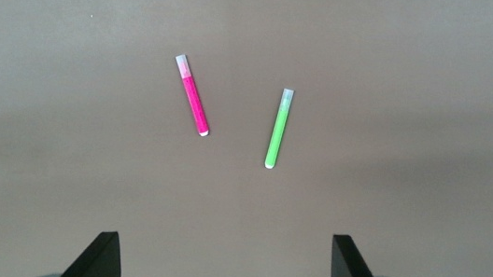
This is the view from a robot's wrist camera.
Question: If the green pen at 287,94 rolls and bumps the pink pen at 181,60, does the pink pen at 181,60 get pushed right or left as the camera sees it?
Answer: left

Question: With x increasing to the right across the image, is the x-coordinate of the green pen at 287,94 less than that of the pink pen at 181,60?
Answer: no

